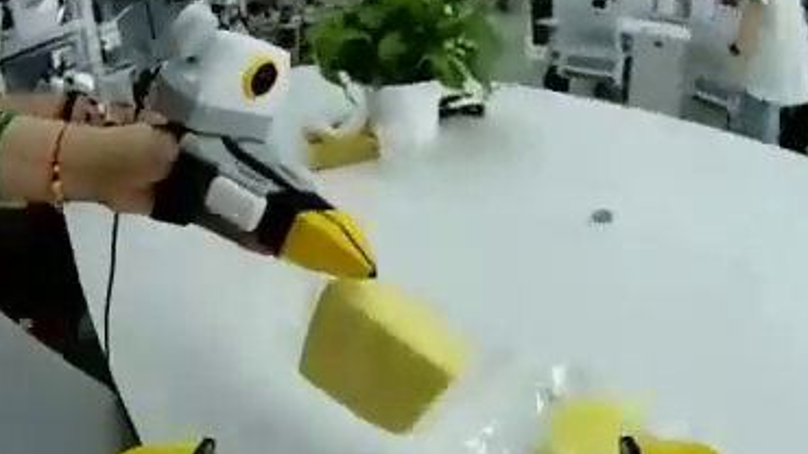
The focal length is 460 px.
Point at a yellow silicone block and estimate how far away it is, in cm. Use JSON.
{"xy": [381, 352], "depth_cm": 24.3}
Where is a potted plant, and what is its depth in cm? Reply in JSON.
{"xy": [405, 42], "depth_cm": 77.6}
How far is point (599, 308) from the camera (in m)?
0.45
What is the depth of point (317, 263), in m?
0.24
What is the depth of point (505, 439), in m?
0.34
